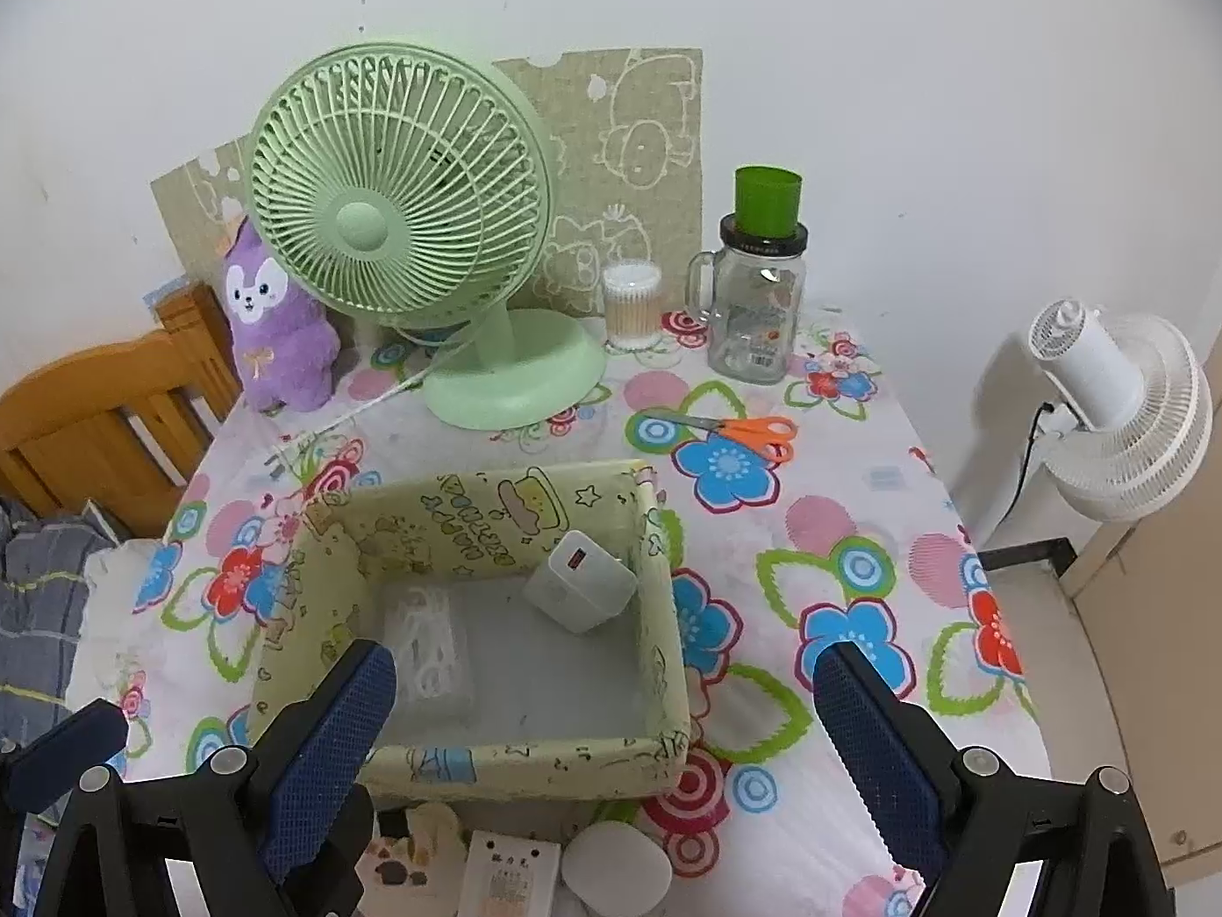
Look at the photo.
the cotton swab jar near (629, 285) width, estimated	5.0 cm
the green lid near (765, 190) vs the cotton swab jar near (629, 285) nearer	the green lid
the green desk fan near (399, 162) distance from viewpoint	23.7 cm
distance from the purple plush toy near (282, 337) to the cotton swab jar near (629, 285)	33.9 cm
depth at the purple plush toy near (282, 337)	44.6 cm
